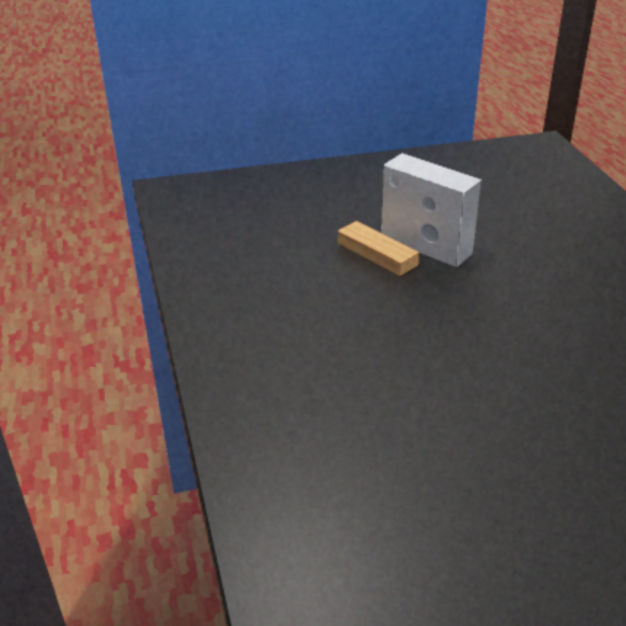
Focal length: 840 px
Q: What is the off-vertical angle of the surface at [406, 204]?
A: roughly 0°
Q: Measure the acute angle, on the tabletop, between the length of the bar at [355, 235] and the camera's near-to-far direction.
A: roughly 43°
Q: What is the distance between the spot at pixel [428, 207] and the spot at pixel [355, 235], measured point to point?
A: roughly 0.083 m
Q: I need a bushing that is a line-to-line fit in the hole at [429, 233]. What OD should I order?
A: roughly 0.022 m
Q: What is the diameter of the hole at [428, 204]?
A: roughly 0.016 m
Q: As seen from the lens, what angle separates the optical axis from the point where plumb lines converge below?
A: roughly 54°
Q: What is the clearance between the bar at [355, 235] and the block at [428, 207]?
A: roughly 0.013 m
